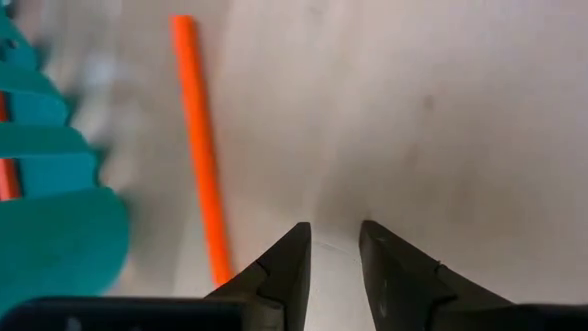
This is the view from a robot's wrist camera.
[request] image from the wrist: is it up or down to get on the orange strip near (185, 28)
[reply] Up
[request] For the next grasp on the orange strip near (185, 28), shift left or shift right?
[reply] Left
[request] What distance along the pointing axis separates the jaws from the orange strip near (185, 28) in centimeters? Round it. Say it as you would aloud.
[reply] Three centimetres
